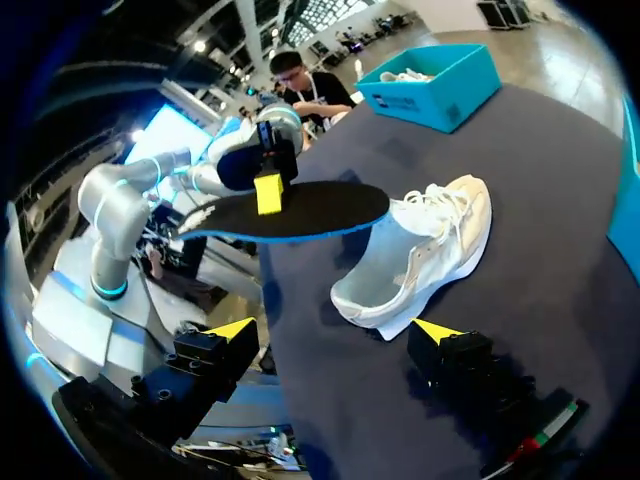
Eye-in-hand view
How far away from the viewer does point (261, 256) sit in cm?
67.1
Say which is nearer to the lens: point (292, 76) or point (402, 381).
point (402, 381)
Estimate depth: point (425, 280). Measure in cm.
22.7
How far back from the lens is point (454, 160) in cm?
35.6
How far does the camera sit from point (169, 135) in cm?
119.7
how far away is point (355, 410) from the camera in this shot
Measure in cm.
25.8
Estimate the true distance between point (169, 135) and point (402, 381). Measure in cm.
210.9
